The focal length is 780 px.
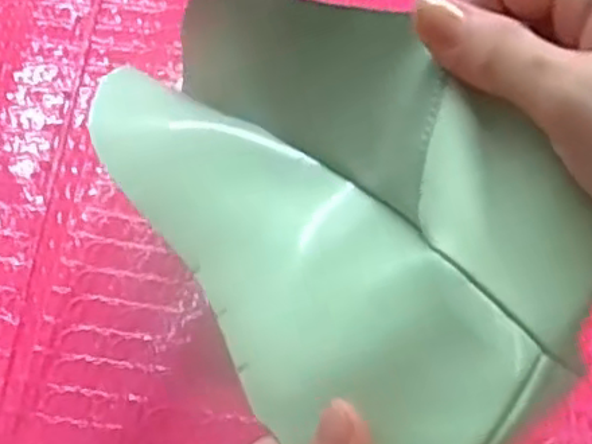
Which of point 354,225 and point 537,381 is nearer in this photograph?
point 537,381

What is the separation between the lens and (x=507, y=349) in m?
0.199

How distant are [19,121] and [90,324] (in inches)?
5.38

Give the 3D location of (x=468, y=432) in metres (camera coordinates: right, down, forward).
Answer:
(0.043, 0.052, 0.196)

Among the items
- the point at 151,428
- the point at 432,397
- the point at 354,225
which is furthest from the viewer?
the point at 151,428

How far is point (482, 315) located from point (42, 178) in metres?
0.300

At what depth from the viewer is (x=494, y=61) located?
210 millimetres

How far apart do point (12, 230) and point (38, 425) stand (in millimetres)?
109

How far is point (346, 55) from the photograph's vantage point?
24.8cm

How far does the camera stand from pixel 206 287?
26.3 cm

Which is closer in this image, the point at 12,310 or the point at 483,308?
the point at 483,308

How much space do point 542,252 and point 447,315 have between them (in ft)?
0.103

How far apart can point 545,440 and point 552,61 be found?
235 mm

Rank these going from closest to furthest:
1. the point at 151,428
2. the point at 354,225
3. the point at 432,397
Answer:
the point at 432,397
the point at 354,225
the point at 151,428

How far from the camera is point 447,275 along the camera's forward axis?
0.203m

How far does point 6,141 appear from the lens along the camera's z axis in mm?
438

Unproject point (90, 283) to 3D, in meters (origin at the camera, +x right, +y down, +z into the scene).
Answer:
(-0.108, 0.032, 0.401)

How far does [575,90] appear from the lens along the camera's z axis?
0.634 ft

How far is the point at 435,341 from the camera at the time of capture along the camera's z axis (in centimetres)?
20.0

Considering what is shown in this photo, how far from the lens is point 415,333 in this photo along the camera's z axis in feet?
0.662

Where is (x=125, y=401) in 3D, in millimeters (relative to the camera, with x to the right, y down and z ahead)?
(-84, 88, 373)

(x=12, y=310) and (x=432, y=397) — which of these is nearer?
(x=432, y=397)

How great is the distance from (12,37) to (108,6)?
6.3 centimetres
